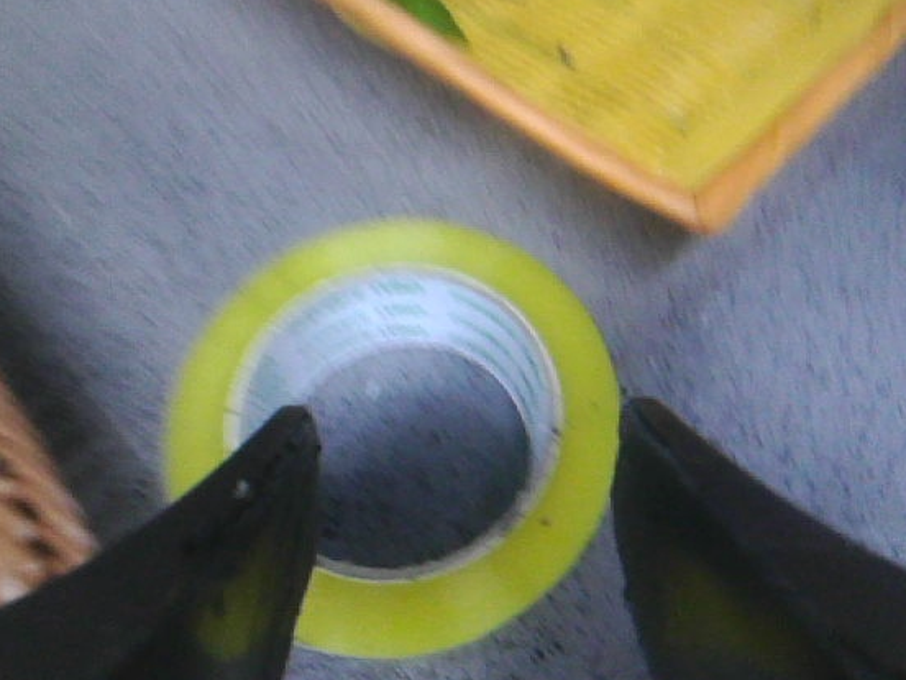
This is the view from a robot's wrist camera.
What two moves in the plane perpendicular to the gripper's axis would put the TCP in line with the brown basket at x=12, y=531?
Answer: left by 0.091m, down by 0.038m
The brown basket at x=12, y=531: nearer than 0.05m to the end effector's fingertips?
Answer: no
